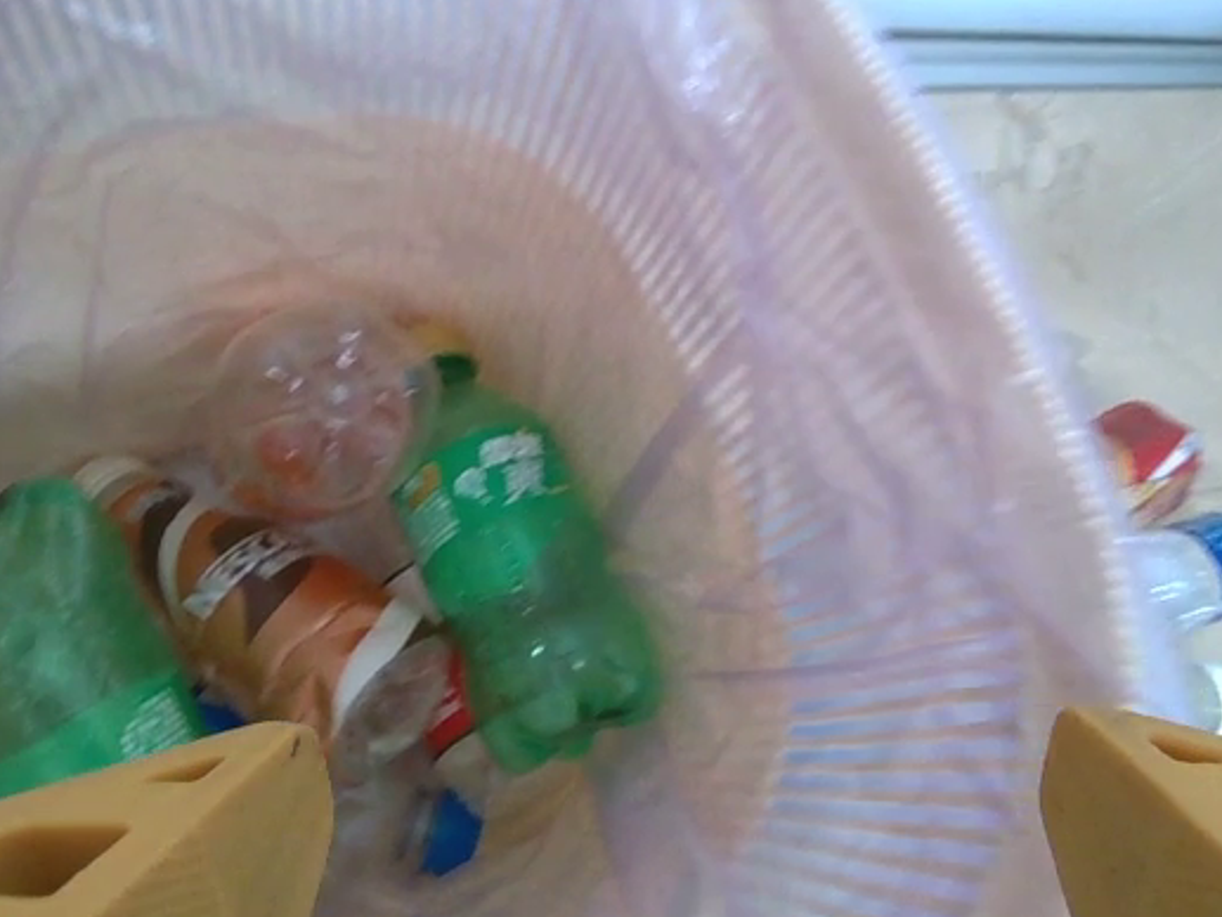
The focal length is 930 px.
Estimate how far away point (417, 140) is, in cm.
26.0
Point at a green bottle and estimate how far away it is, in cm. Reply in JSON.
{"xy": [511, 589], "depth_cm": 28.7}
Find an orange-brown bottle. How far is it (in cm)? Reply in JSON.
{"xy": [256, 596], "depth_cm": 29.5}
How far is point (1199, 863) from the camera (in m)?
0.067
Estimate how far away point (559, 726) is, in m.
0.277
